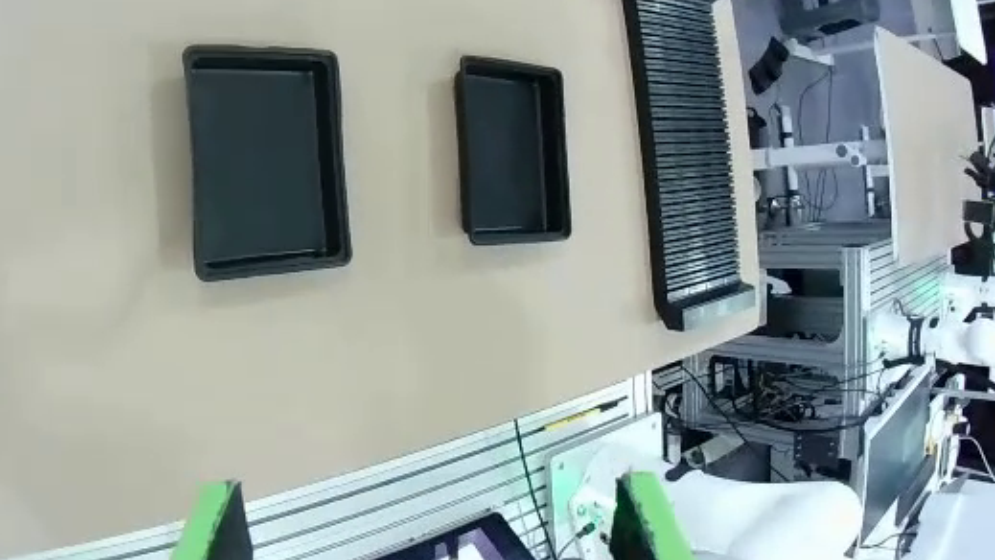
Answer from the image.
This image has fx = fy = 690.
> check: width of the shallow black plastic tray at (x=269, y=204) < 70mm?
No
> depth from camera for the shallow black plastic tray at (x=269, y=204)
Approx. 588mm
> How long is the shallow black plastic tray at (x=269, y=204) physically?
Approx. 190mm
